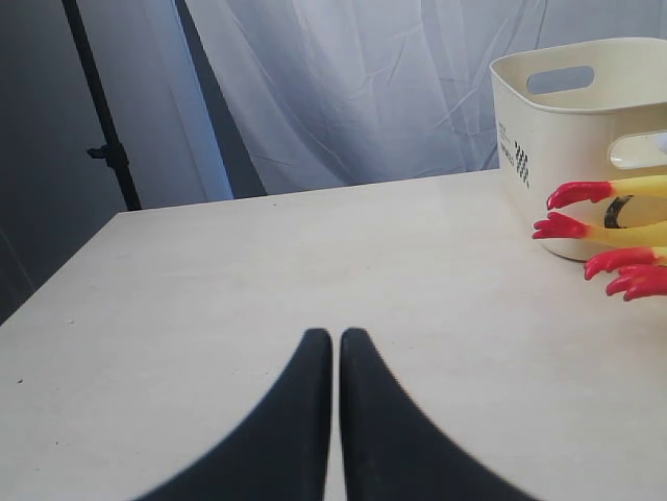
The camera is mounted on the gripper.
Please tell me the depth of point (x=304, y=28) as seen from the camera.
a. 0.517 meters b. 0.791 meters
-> b.
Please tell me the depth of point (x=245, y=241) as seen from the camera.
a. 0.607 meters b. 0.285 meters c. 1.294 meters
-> a.
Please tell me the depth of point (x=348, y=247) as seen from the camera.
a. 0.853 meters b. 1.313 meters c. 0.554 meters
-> c.
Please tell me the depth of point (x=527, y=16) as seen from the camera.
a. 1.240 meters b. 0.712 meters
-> b.
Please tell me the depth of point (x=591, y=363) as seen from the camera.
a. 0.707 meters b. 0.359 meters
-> b.
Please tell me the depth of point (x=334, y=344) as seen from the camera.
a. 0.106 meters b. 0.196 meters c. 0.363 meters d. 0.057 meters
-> a.
